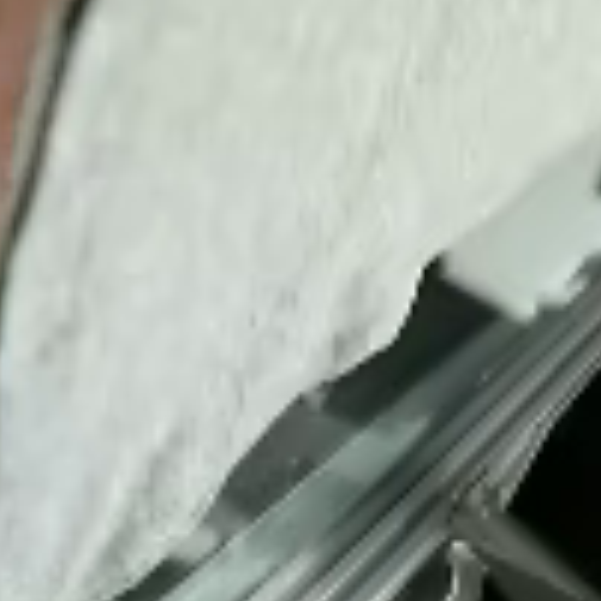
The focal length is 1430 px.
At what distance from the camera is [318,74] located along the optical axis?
222 millimetres

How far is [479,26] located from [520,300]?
0.289 m

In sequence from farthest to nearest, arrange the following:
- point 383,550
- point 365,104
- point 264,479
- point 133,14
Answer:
point 383,550 > point 264,479 > point 365,104 > point 133,14

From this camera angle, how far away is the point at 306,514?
0.421 meters

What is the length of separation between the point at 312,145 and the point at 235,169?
2.5cm

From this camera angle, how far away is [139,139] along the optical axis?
0.185 m

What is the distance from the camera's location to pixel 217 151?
0.680 ft

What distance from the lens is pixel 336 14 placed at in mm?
215

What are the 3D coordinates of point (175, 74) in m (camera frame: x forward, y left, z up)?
(0.183, 0.016, 0.029)

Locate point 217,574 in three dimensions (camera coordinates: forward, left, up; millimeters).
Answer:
(375, 22, -72)

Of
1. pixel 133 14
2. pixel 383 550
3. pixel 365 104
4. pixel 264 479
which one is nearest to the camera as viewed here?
pixel 133 14

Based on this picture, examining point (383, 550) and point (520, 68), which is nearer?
point (520, 68)

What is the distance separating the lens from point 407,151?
0.282 metres

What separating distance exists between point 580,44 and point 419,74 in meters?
0.098

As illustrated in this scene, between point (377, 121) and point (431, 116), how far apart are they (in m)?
0.028

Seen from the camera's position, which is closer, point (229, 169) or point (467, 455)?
point (229, 169)

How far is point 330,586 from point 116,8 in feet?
1.146

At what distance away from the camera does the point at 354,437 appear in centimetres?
42.3

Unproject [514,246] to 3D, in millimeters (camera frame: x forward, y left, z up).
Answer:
(490, -71, 18)

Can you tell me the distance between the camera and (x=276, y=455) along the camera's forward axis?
0.366 metres

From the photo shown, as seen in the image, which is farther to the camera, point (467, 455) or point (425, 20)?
point (467, 455)

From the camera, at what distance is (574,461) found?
69.6 cm
